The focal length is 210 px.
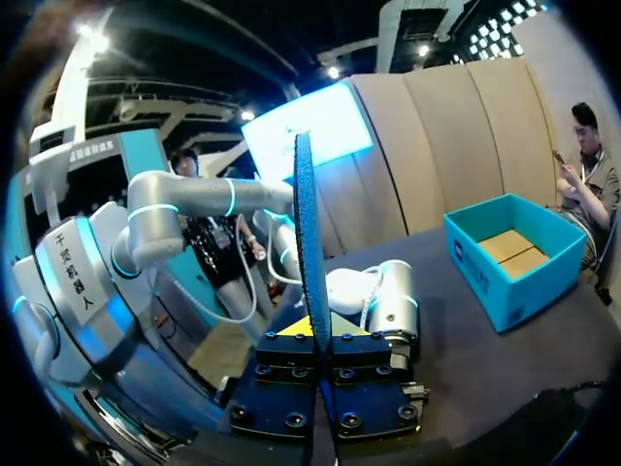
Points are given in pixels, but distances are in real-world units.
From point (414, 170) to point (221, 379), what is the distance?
2.629 metres

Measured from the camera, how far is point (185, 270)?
2.035 metres

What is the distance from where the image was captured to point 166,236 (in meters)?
0.304

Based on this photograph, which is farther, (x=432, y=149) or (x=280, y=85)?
(x=280, y=85)

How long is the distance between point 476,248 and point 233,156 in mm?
2631

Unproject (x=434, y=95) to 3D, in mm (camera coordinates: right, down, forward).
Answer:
(1133, -1479, 1498)

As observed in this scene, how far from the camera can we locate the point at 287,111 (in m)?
1.495

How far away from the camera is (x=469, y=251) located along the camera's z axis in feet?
1.327

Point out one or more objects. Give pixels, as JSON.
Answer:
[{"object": "insole", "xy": [308, 243]}]

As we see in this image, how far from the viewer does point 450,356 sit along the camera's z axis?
0.299m

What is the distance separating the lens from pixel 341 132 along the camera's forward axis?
154.9cm

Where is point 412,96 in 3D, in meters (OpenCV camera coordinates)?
(0.912, -1.468, 1.590)

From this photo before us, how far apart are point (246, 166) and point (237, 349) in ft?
6.585

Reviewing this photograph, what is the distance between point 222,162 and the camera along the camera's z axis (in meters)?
2.364

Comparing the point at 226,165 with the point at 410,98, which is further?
the point at 226,165

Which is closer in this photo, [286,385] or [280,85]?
[286,385]

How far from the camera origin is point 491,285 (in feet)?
0.994

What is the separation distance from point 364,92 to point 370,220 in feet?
3.986
